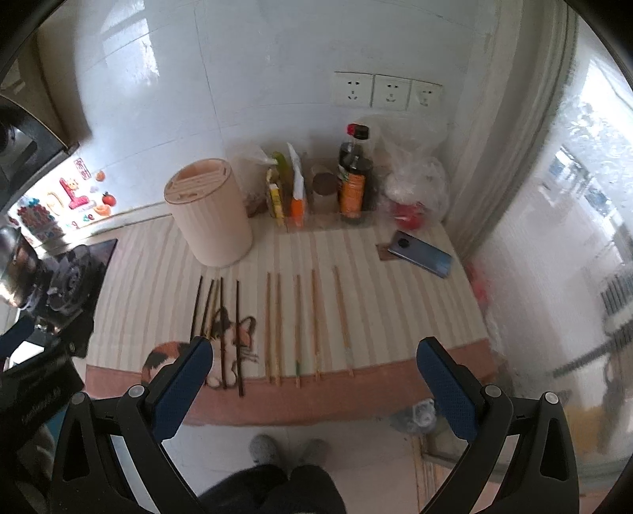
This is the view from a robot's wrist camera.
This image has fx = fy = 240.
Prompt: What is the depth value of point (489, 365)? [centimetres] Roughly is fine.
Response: 40 centimetres

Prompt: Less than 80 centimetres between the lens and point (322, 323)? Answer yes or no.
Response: yes

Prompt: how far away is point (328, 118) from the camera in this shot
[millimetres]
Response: 466 millimetres

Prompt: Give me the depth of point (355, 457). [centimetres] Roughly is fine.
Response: 85 centimetres

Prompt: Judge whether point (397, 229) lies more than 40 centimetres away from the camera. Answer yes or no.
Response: yes

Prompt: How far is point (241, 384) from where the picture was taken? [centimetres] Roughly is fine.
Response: 39 centimetres

